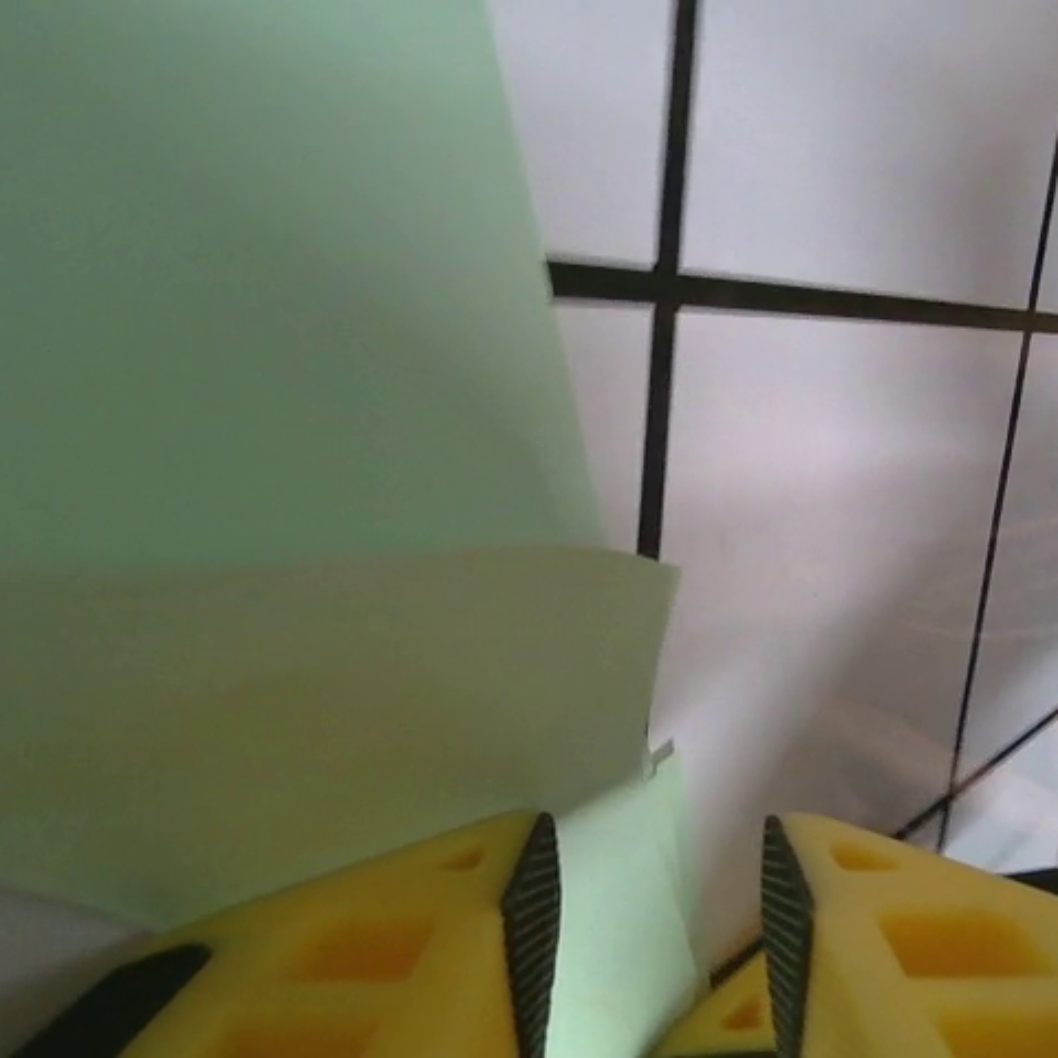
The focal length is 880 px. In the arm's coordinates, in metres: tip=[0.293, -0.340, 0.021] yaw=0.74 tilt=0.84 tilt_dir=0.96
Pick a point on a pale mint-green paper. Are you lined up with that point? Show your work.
Pale mint-green paper: pixel (232, 331)
Spot straight below the gripper: (583, 807)
Offset right in the image ≈ -0.032 m
Offset up in the image ≈ 0.057 m
Image right, in the arm's axes = (cos(yaw), sin(yaw)) = (cos(0.74), sin(0.74)) = (0.738, 0.674)
Image up, in the arm's axes = (-sin(yaw), cos(yaw)) = (-0.674, 0.738)
Move = offset right × image right + offset up × image up = -0.032 × (0.738, 0.674) + 0.057 × (-0.674, 0.738) = (-0.062, 0.020) m
Goal = tip + move = (0.293, -0.340) + (-0.062, 0.020) = (0.231, -0.320) m
Length of the move = √((-0.062)² + 0.020²) = 0.065 m
Lined up (within 0.02 m)? 0.065 ≥ 0.02, so no
